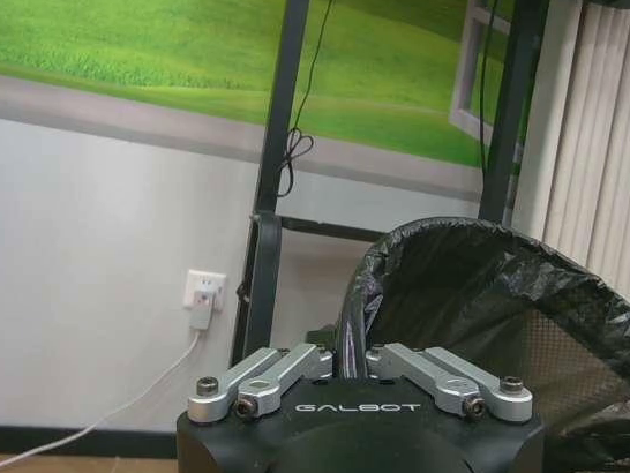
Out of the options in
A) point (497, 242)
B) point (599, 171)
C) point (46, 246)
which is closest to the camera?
point (497, 242)

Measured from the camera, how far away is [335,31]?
103.6cm

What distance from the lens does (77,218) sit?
956 mm

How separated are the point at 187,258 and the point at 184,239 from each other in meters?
0.044

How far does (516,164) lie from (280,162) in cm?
64.2

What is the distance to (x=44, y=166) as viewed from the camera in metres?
0.933

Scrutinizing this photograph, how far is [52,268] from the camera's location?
37.57 inches

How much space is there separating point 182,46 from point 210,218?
374 mm

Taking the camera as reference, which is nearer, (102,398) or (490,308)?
(490,308)

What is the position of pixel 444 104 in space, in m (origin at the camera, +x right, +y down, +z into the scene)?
(0.319, -0.326, 1.112)

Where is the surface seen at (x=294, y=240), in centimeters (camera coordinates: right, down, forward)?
(-4.8, 0.9, 105.8)

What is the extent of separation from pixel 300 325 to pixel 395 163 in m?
0.452

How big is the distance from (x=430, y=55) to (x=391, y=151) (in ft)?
0.829

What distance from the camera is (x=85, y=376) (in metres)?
0.987

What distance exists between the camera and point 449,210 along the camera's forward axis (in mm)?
1125

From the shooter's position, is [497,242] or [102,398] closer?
[497,242]

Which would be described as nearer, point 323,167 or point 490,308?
point 490,308

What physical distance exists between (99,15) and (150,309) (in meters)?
0.627

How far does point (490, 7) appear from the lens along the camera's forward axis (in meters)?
1.114

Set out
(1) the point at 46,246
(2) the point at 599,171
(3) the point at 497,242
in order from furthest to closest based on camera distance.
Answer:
(2) the point at 599,171 > (1) the point at 46,246 > (3) the point at 497,242

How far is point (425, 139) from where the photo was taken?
3.637 feet

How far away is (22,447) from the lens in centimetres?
95.4

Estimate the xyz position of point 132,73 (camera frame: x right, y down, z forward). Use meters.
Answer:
(-0.385, -0.344, 0.952)
